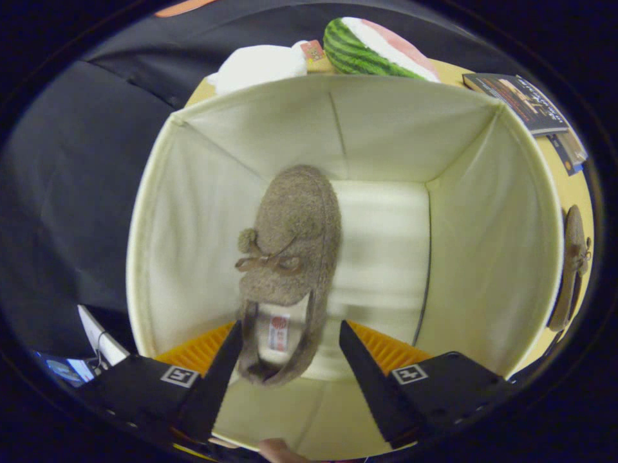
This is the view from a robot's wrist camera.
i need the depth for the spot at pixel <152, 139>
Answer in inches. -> 20.5 inches.
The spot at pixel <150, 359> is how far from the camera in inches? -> 2.3 inches.
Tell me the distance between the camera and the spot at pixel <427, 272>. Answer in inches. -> 7.2 inches.
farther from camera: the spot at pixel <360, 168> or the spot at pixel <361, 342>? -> The spot at pixel <360, 168>.
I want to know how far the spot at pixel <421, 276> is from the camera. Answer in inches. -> 7.2 inches.
